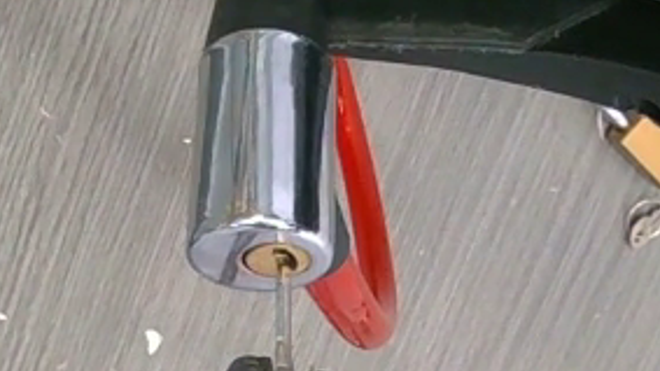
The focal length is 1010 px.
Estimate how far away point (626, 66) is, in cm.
17.1
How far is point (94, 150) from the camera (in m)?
0.37
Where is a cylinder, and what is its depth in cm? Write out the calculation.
Position in the image: (269, 234)
Opposite edges: (199, 158), (332, 158)
Size in the image = 332 - 199 = 133 px
Actual size ≈ 2.2 cm
Depth = focal length * actual size / size in the image = 1010 * 2.2 / 133 = 16.7 cm
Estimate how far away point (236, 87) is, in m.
0.17
